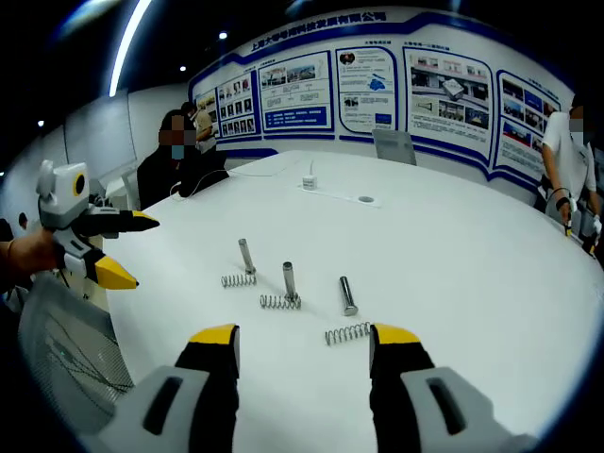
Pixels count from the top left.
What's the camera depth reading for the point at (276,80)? It's roughly 7.0 feet from the lens.
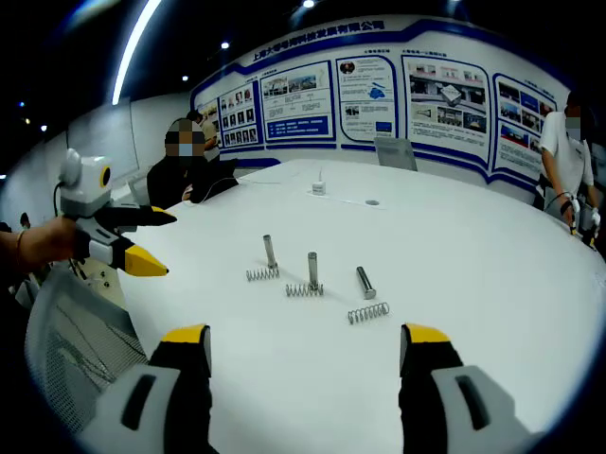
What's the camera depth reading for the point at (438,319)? It's roughly 0.7 feet from the lens.
